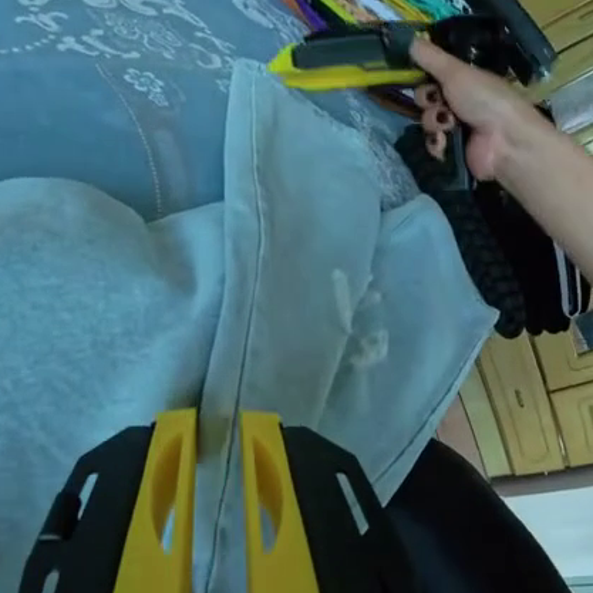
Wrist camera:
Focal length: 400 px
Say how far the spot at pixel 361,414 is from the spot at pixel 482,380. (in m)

The distance is about 2.208 m.

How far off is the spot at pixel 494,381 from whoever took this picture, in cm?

227.0 cm.

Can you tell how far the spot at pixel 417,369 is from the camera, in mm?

Close to 531 mm.

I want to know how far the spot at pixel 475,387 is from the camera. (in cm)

Depth: 233.4 cm.

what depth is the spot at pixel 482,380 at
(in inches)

Maybe 91.0 in.

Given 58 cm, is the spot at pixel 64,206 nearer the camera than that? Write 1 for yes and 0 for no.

1

